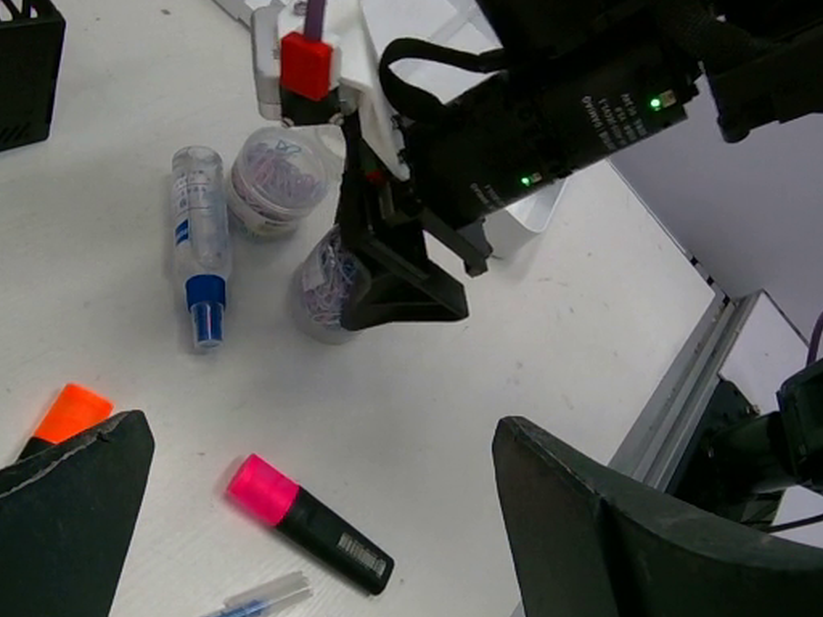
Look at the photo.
Input: If the image were mirrored left-to-right, which side would the orange highlighter seen at x=81, y=408 be on relative to the pink highlighter seen at x=283, y=505, right or left?
Output: Right.
Input: As the camera sees it, on which side, right or left, is the pink highlighter seen at x=283, y=505 free to be touched without a sideways swipe also catching the orange highlighter seen at x=81, y=408?
Output: Right.
